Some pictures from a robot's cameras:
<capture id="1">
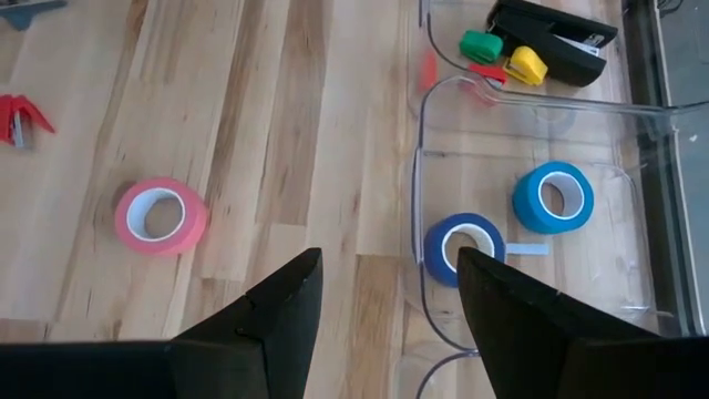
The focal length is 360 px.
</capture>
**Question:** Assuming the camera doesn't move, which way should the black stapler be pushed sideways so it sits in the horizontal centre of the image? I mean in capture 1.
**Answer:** left

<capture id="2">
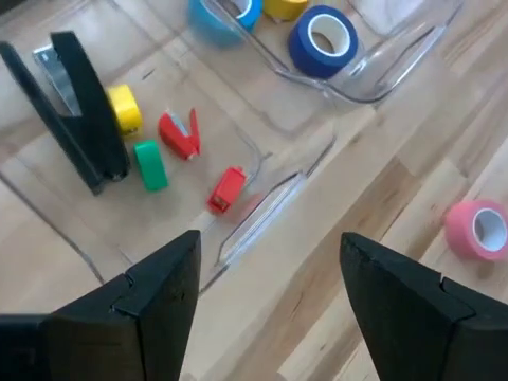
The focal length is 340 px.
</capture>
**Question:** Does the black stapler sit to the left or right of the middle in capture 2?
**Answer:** left

